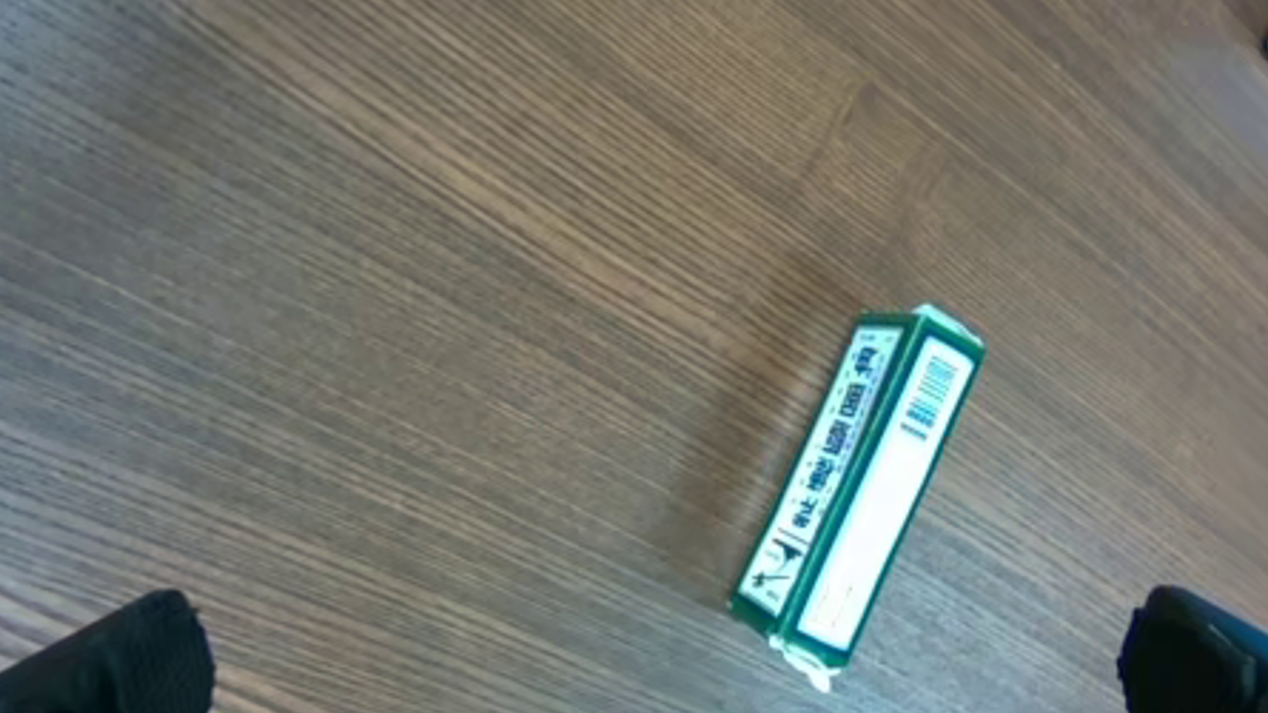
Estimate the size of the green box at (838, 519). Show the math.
Physical size ≈ 9.7 cm
Edges: (780, 649), (933, 308)
Apparent size = sqrt((933 - 780)^2 + (649 - 308)^2) = 374 px
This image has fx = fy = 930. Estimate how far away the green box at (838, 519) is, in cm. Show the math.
Depth = focal length * physical size / apparent size = 930 * 9.7 / 374 = 24.1 cm
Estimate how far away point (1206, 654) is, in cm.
8.1
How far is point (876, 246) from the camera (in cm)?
28.0
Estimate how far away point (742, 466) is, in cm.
26.4
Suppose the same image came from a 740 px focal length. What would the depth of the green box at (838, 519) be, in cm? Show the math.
Depth = focal length * physical size / apparent size = 740 * 9.7 / 374 = 19.2 cm
